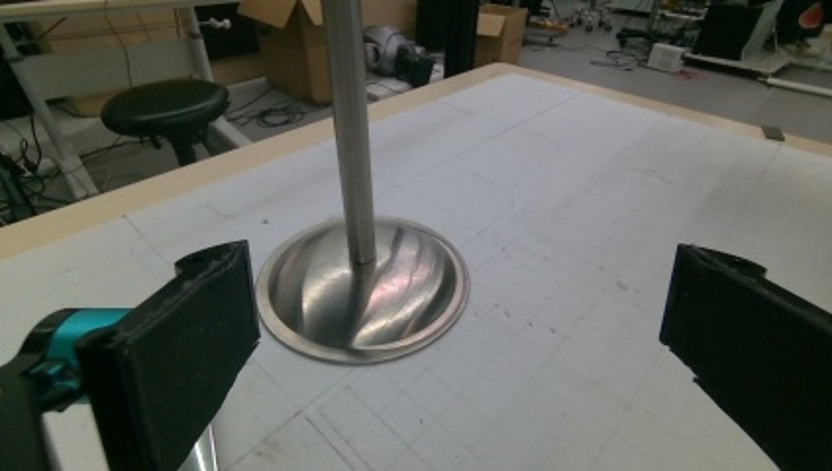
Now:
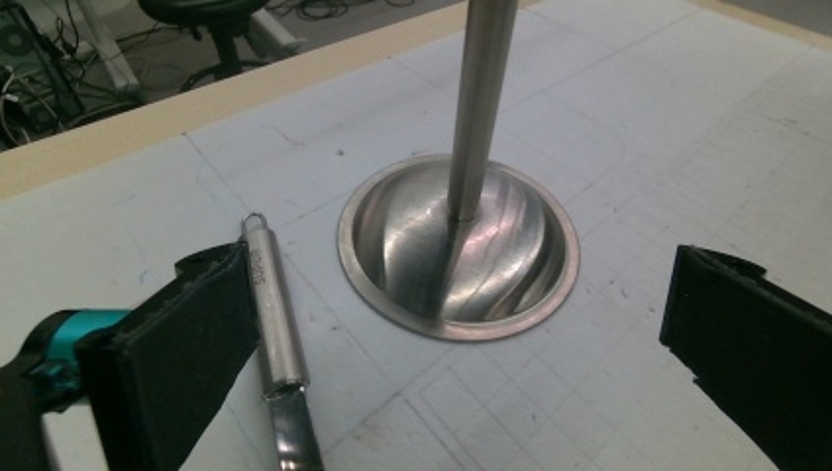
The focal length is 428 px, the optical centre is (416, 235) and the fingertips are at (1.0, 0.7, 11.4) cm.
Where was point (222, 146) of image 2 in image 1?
[158, 223]
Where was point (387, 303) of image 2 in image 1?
[295, 337]
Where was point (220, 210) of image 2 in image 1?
[150, 275]
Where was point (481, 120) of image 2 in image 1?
[358, 174]
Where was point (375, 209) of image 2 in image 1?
[293, 263]
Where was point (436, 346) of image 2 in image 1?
[337, 370]
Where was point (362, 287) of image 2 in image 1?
[273, 327]
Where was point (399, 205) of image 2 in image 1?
[316, 259]
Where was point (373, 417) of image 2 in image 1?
[275, 434]
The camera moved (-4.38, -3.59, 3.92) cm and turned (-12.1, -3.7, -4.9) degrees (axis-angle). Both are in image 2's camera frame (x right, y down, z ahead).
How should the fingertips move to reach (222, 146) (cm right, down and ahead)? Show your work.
In image 1: (158, 223)
Lens distortion: small
Without the rotation = (158, 223) rotated by (12.1, 3.7, 4.9) degrees = (192, 112)
Disparity in y = 112 - 146 = -34 px
Pixels from centre = 112 - 235 = -123 px
Depth = (focal length * move down - pixels from centre * move ahead) / disparity = (428 * (-3.59) - (-123) * 3.92) / (-34) = (-1536.52 - (-482.16)) / (-34) = -1054.36 / (-34) = 31.0 cm
Right of the camera = (x - centre x) * depth / focal length = (222 - 416) * 31.0 / 428 = -14.1 cm
Down from the camera = (y - centre y) * depth / focal length = (146 - 235) * 31.0 / 428 = -6.4 cm
From the fingertips = (right, down, depth) - fingertips = (-14.1, -6.4, 31.0) - (1.0, 0.7, 11.4) = (-15.1, -7.1, 19.6) cm
Between the fingers? no
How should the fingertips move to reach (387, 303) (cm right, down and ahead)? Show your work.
In image 1: (295, 337)
Lens distortion: small
Without the rotation = (295, 337) rotated by (12.1, 3.7, 4.9) degrees = (323, 235)
Disparity in y = 235 - 303 = -68 px
Pixels from centre = 235 - 235 = 0 px
Depth = (focal length * move down - pixels from centre * move ahead) / disparity = (428 * (-3.59) - 0 * 3.92) / (-68) = (-1536.52 - 0) / (-68) = -1536.52 / (-68) = 22.6 cm
Right of the camera = (x - centre x) * depth / focal length = (387 - 416) * 22.6 / 428 = -1.5 cm
Down from the camera = (y - centre y) * depth / focal length = (303 - 235) * 22.6 / 428 = 3.6 cm
From the fingertips = (right, down, depth) - fingertips = (-1.5, 3.6, 22.6) - (1.0, 0.7, 11.4) = (-2.5, 2.9, 11.2) cm
Between the fingers? no
